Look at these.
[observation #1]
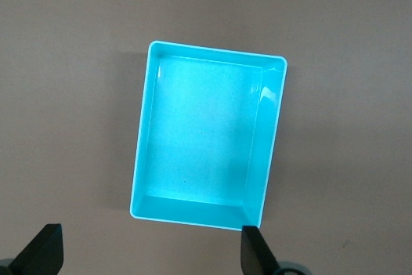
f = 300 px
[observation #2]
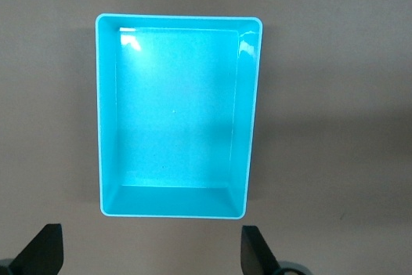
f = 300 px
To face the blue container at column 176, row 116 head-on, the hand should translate 2.0 centimetres right and 4.8 centimetres up.
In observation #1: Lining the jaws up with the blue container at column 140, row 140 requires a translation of 4.5 centimetres left and 0.6 centimetres up.
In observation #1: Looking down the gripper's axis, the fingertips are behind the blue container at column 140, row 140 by 38.6 centimetres.
